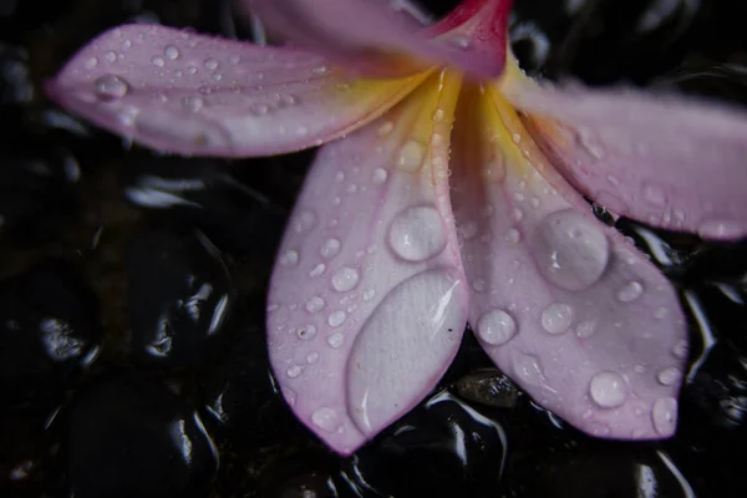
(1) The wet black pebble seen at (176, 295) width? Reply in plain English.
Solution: A gripper closing on the wet black pebble seen at (176, 295) needs an opening of about 1.3 cm.
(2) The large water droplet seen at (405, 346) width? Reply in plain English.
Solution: A gripper closing on the large water droplet seen at (405, 346) needs an opening of about 0.9 cm.
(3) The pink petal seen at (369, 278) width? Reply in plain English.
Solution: A gripper closing on the pink petal seen at (369, 278) needs an opening of about 2.0 cm.
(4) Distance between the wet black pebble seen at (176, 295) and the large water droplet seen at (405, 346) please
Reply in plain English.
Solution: The actual distance between the wet black pebble seen at (176, 295) and the large water droplet seen at (405, 346) is close to 3.4 cm.
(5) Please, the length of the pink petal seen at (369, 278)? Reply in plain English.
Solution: End to end, the pink petal seen at (369, 278) spans about 4.0 cm.
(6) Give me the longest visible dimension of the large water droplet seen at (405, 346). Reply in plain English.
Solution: In the real world, the longest dimension of the large water droplet seen at (405, 346) is about 1.9 cm.
